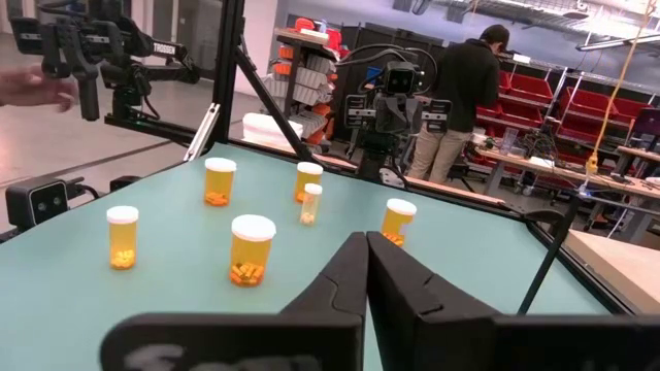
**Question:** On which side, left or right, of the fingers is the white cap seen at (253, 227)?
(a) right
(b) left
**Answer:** b

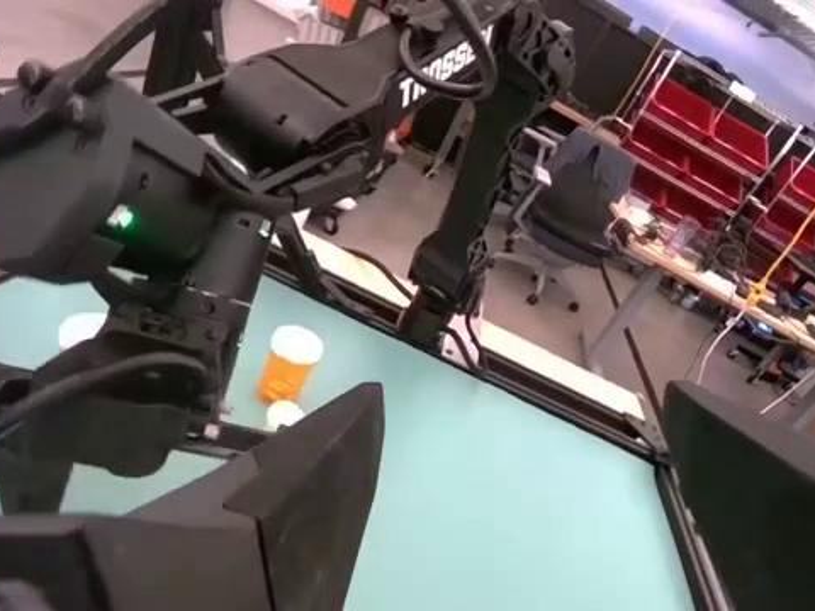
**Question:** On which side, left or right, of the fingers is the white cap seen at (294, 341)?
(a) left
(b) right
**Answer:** a

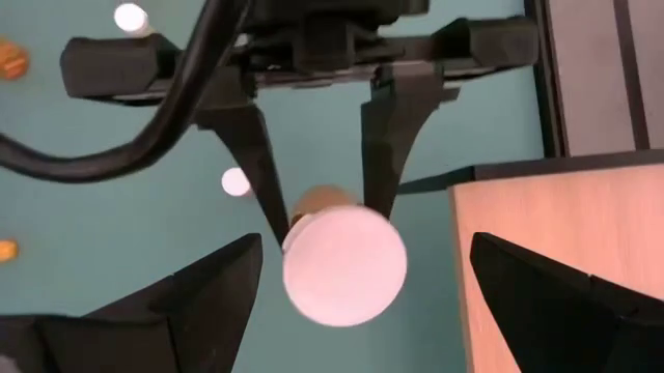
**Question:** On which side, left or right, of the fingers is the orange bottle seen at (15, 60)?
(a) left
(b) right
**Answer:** a

